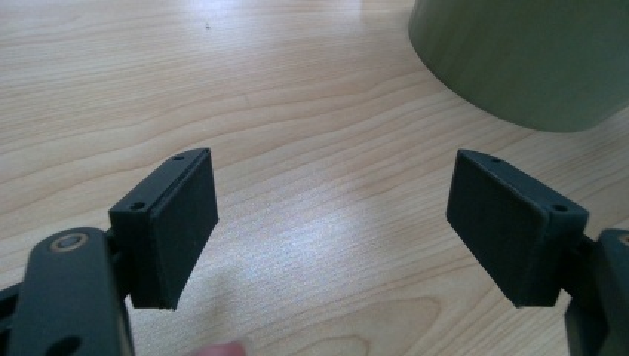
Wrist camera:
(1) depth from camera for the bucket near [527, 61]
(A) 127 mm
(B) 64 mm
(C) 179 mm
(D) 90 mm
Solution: C
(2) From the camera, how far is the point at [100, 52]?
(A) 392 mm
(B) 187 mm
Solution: B
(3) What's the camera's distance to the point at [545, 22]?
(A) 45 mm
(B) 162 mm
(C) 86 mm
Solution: B
